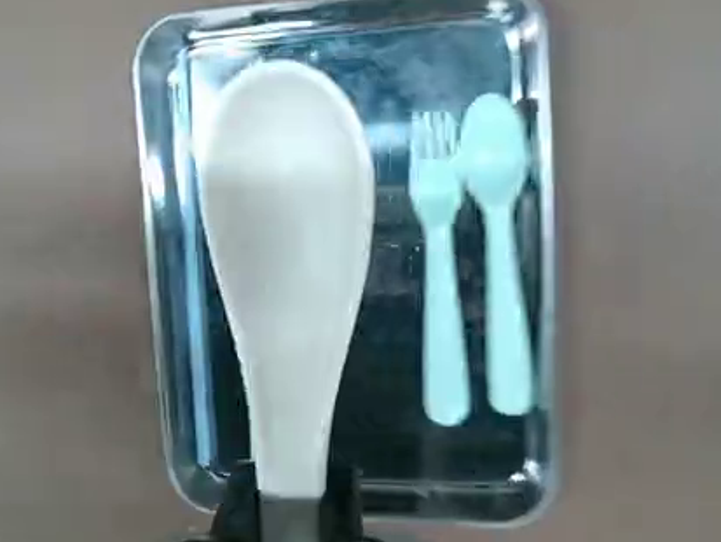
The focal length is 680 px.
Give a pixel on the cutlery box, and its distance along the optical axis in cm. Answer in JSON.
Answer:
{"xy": [336, 2], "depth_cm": 33.1}

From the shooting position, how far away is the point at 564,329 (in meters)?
0.340

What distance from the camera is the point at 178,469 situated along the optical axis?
36.6 centimetres

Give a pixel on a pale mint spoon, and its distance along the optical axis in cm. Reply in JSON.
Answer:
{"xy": [496, 254], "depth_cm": 33.3}

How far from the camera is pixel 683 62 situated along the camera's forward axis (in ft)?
1.033

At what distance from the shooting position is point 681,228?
324 millimetres

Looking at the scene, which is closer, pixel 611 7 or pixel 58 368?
pixel 611 7

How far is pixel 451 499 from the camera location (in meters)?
0.358

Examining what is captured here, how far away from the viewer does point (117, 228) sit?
377mm

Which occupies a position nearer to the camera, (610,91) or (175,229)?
(610,91)

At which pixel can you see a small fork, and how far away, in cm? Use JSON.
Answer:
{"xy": [439, 271], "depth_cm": 34.1}

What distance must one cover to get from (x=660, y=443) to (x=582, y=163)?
0.470ft

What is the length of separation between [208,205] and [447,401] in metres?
0.236

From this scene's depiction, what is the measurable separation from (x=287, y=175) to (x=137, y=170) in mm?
258

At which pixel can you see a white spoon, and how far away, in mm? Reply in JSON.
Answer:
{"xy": [287, 254], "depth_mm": 141}

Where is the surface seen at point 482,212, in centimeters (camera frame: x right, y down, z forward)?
(5.9, -2.9, 33.2)

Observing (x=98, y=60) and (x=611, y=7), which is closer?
(x=611, y=7)

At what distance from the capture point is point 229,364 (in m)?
0.371

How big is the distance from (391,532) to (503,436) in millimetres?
82

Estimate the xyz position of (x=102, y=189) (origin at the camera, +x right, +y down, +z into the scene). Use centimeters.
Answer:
(-14.6, -4.6, 37.6)

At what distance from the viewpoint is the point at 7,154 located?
384 millimetres
